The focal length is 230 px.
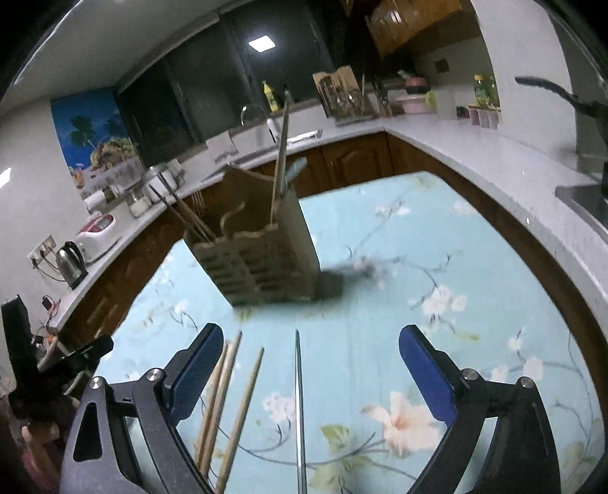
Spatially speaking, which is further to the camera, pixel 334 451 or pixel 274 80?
pixel 274 80

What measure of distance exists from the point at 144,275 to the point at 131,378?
1.063m

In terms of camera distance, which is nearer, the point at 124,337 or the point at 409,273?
the point at 409,273

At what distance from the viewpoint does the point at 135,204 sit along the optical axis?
4.815 feet

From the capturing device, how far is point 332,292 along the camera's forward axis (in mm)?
310

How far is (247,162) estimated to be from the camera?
51.47 inches

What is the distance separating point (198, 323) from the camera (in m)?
0.344

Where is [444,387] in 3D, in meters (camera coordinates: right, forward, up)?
(0.046, 0.062, -0.043)

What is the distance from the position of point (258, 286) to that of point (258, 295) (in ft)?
0.059

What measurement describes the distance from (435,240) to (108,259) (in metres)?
1.338

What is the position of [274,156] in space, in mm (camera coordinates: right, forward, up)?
(-192, 1190, 573)

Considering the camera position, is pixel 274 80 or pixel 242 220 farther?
pixel 274 80

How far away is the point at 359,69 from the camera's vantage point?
132.5 centimetres

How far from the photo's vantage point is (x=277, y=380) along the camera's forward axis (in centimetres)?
22.8

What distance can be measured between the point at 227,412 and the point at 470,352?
26.2cm

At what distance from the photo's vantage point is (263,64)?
4.516ft

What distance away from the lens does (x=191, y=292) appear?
42.8 centimetres

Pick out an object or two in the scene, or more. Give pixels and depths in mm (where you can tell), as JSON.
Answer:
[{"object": "slatted wooden utensil holder", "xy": [262, 255], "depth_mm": 276}, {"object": "thin metal stick", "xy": [300, 399], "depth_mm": 204}, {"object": "kettle", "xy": [70, 262]}]
